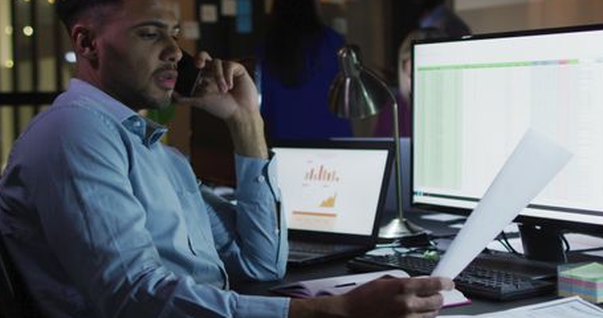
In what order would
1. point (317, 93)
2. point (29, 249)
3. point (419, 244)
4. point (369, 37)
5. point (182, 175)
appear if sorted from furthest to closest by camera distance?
point (369, 37) → point (317, 93) → point (419, 244) → point (182, 175) → point (29, 249)

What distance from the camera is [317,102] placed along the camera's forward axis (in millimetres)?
3640

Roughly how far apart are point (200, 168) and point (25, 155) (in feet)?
4.01

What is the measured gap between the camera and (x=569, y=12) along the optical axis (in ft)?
15.5

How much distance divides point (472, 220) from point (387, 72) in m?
4.12

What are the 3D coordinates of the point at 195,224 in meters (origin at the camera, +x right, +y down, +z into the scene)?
(-0.18, 0.11, 1.65)

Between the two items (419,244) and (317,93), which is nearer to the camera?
(419,244)

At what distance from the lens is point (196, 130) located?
2.61 m

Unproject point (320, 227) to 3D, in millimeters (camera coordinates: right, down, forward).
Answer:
(41, 152, 2108)

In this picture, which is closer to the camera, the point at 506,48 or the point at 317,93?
the point at 506,48

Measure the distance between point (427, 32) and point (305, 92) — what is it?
0.51 meters

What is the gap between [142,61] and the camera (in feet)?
5.22

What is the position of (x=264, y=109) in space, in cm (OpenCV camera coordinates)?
(-14, -19, 356)

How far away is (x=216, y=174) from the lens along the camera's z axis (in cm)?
257

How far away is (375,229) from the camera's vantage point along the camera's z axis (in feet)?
6.69

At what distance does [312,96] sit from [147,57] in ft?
6.73

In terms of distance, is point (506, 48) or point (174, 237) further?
point (506, 48)

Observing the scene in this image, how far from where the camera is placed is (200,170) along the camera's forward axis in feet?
8.63

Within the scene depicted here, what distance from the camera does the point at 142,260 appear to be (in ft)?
4.35

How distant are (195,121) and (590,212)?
1.28 metres

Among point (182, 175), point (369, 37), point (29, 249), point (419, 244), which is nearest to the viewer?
point (29, 249)

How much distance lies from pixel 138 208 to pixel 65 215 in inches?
4.1

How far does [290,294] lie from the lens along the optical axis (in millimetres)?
1587
